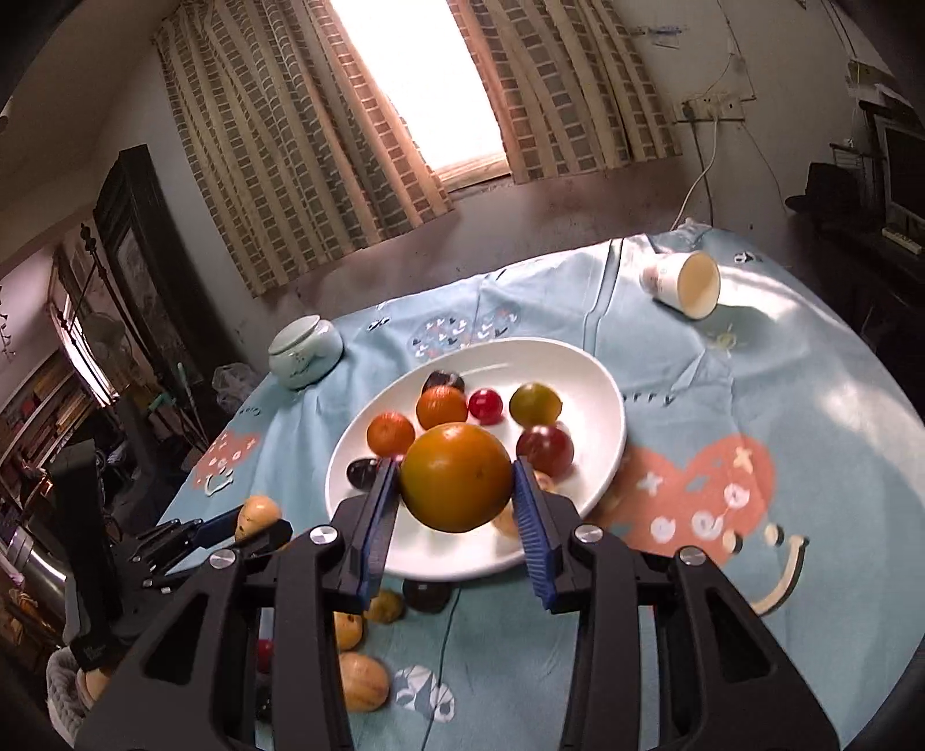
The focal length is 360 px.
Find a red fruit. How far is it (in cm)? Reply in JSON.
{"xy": [547, 447], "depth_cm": 22.7}
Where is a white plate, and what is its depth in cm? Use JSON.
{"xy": [422, 554], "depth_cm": 22.8}
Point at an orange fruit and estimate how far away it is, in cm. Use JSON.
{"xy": [457, 475], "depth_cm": 10.3}
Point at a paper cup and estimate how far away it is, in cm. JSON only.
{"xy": [679, 280], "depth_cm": 29.6}
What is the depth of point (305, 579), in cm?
5.6
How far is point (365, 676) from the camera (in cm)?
14.7
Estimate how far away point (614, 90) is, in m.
0.58
